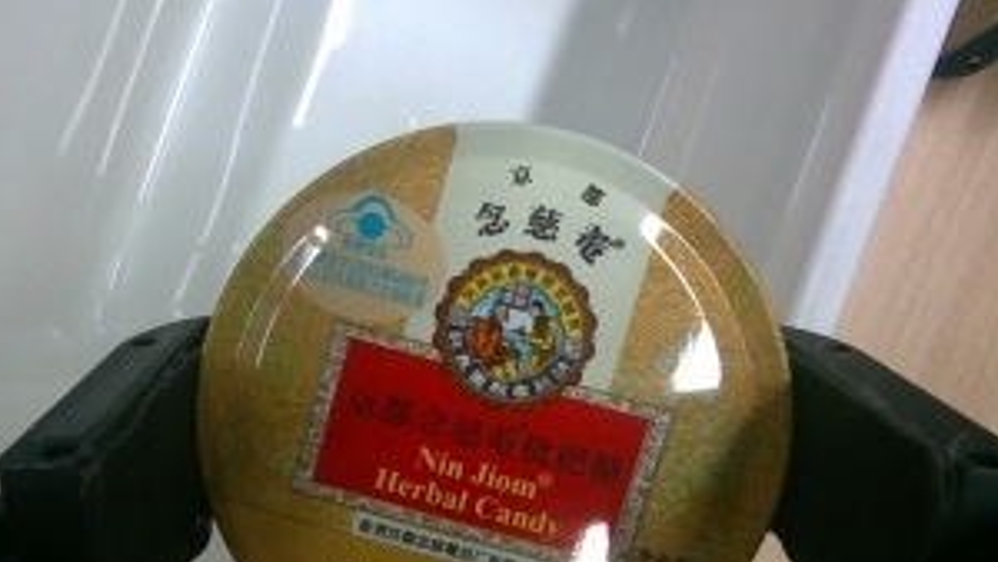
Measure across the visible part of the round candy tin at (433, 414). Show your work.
Physical span ≈ 6.8 cm
Edge pixels: (201, 414), (786, 414)
Span in the image = 786 - 201 = 585 px
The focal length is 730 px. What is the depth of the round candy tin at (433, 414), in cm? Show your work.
Distance from the camera = focal length × physical span / span in the image = 730 × 6.8 / 585 = 8.5 cm
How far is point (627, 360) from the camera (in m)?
0.08
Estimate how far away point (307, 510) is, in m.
0.09
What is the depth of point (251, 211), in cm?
23.8
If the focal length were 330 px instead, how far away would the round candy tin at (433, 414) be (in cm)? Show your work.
Distance from the camera = focal length × physical span / span in the image = 330 × 6.8 / 585 = 3.8 cm
